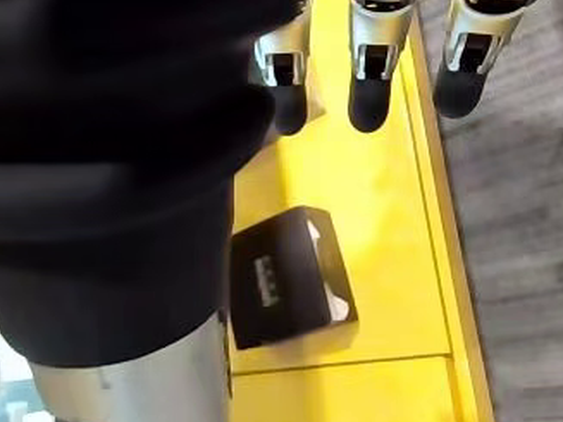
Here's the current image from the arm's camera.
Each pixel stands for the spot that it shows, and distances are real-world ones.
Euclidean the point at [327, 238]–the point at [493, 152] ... 28.5 centimetres.
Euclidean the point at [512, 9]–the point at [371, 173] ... 35.2 centimetres.
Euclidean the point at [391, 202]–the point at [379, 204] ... 1.1 centimetres.
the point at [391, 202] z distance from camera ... 47.0 centimetres.
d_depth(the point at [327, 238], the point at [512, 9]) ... 35.1 centimetres.
